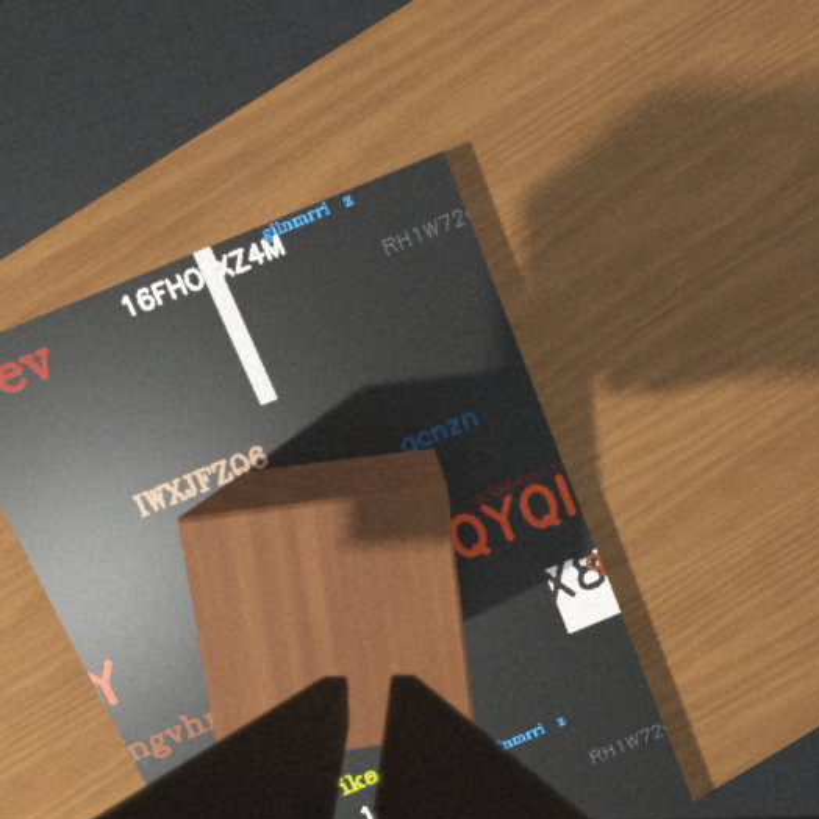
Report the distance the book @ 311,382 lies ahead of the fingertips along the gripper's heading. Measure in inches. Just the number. 3.8
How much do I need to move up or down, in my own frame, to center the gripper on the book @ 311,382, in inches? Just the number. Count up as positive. 1.9
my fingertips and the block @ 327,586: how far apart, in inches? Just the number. 1.6
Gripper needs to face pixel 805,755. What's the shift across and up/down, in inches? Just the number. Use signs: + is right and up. (6.0, -3.7)
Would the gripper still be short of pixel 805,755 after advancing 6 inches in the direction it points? nope
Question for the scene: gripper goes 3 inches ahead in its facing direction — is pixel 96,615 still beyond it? yep
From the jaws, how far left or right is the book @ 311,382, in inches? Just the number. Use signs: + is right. -1.0
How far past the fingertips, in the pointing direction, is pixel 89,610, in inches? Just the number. 3.7
